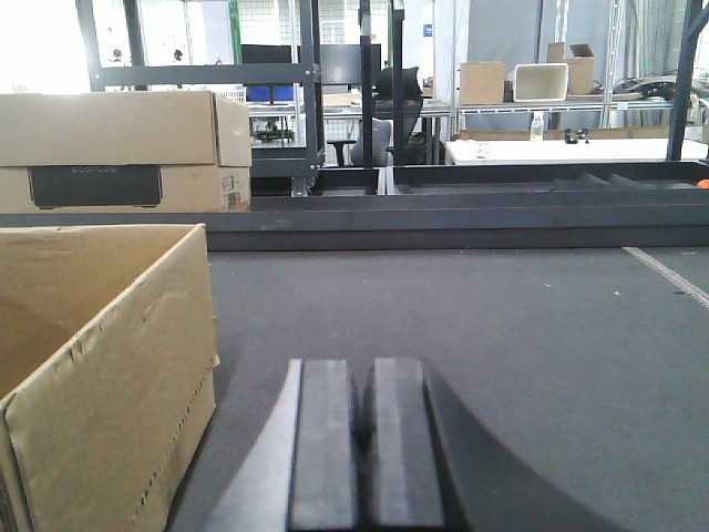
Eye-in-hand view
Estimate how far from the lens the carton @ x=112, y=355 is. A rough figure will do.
0.33 m
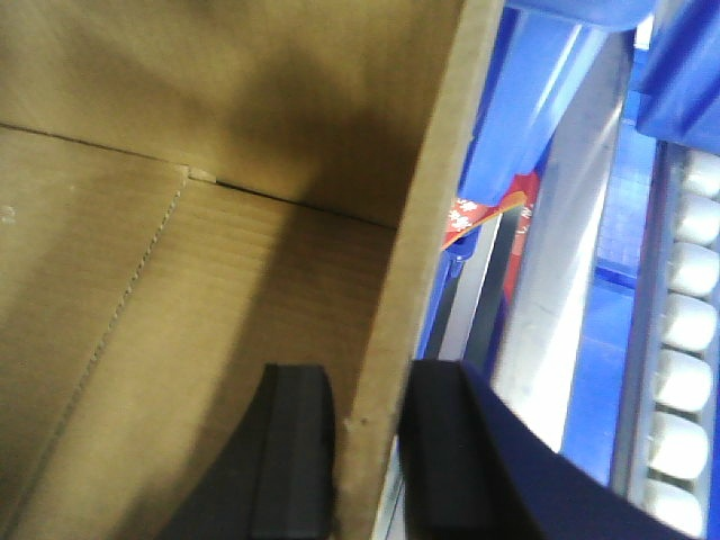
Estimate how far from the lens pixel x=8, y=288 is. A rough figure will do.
0.29 m
